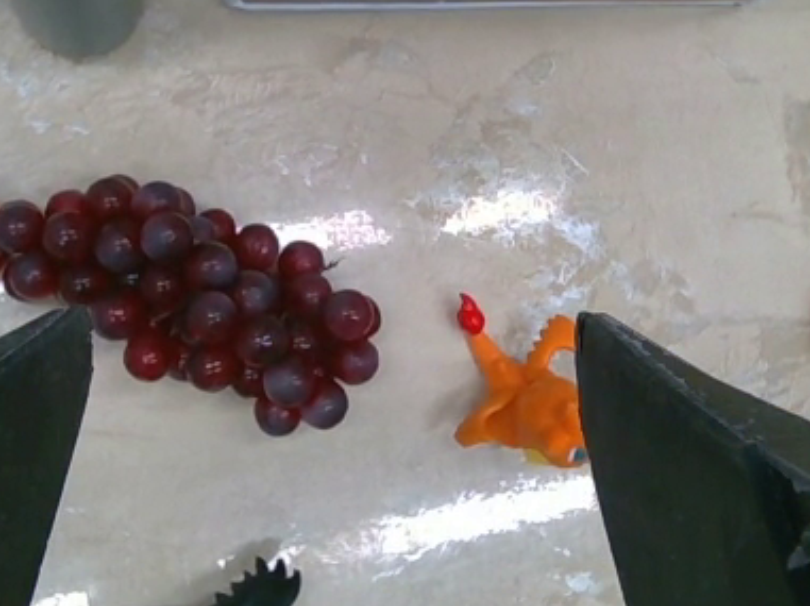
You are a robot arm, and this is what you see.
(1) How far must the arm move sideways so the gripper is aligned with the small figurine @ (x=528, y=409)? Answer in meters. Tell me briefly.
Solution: 0.077 m to the right, more or less.
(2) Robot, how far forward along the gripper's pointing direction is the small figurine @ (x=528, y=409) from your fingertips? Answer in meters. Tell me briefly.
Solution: 0.093 m from the fingertips.
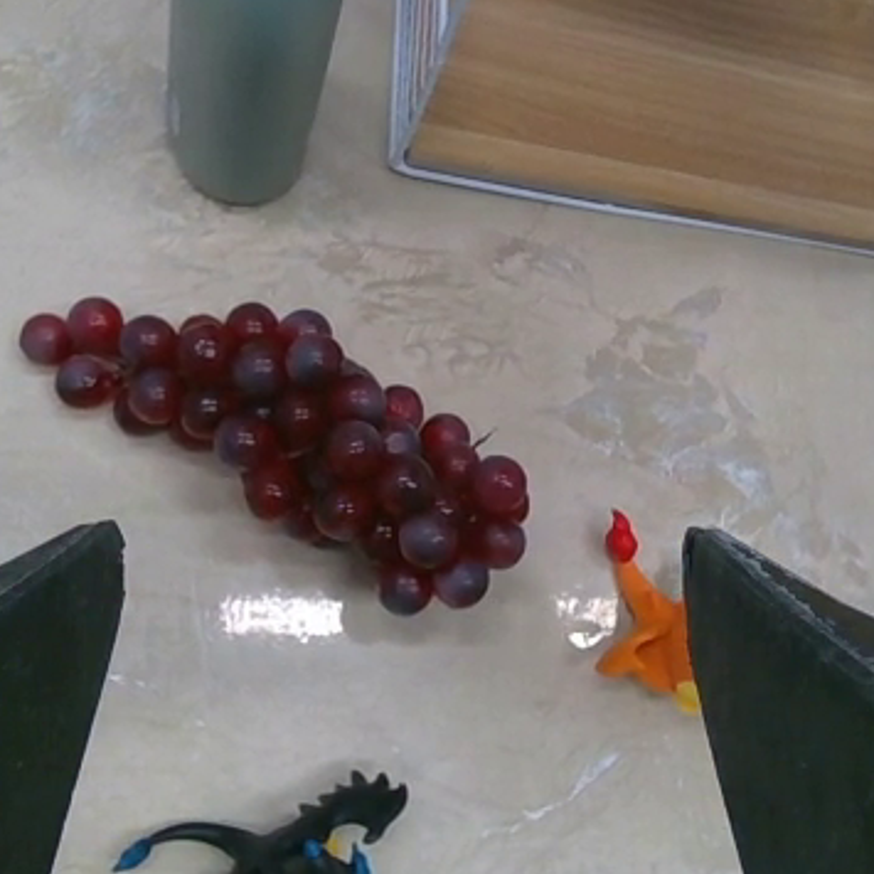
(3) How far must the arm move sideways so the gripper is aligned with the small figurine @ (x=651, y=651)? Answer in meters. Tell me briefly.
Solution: 0.087 m to the right, more or less.
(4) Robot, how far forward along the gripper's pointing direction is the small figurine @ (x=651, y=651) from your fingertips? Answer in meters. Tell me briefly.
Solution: 0.094 m from the fingertips.
